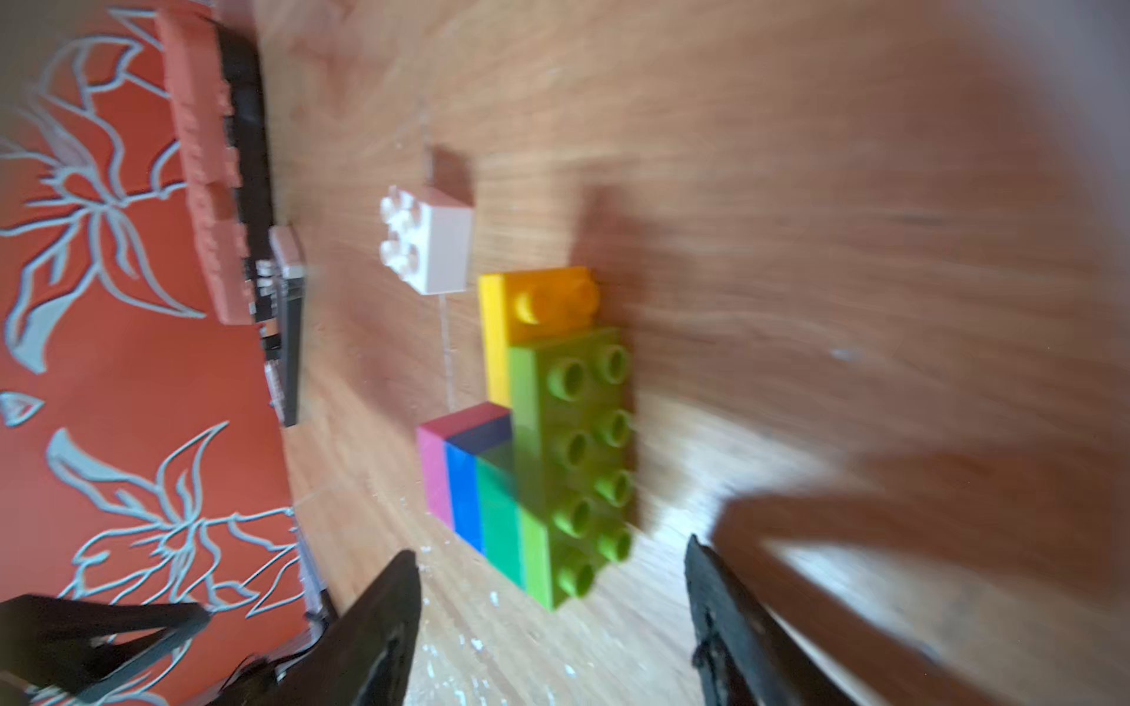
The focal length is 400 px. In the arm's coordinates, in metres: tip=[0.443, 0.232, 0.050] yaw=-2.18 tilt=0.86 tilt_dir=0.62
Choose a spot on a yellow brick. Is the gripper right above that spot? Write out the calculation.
Yellow brick: pixel (532, 306)
Where the gripper would land: (580, 551)
Gap right in the picture ≈ -0.014 m
Gap up in the picture ≈ 0.057 m
Picture right, in the arm's axes = (cos(yaw), sin(yaw)) = (cos(-2.18), sin(-2.18)) = (-0.572, -0.820)
Picture up, in the arm's axes = (-sin(yaw), cos(yaw)) = (0.820, -0.572)
Move = gap right × picture right + gap up × picture up = -0.014 × (-0.572, -0.820) + 0.057 × (0.820, -0.572) = (0.055, -0.021) m
Goal = tip + move = (0.443, 0.232) + (0.055, -0.021) = (0.498, 0.211) m
Length of the move = √(0.055² + (-0.021)²) = 0.059 m
Lined up (within 0.02 m)? 0.059 ≥ 0.02, so no
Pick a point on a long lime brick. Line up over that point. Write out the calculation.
Long lime brick: pixel (568, 466)
Where the gripper would land: (580, 551)
Gap right in the picture ≈ -0.003 m
Gap up in the picture ≈ 0.021 m
Picture right, in the arm's axes = (cos(yaw), sin(yaw)) = (cos(-2.18), sin(-2.18)) = (-0.572, -0.820)
Picture up, in the arm's axes = (-sin(yaw), cos(yaw)) = (0.820, -0.572)
Move = gap right × picture right + gap up × picture up = -0.003 × (-0.572, -0.820) + 0.021 × (0.820, -0.572) = (0.019, -0.010) m
Goal = tip + move = (0.443, 0.232) + (0.019, -0.010) = (0.462, 0.222) m
Length of the move = √(0.019² + (-0.010)²) = 0.021 m
Already lined up (within 0.02 m)? 0.021 ≥ 0.02, so no
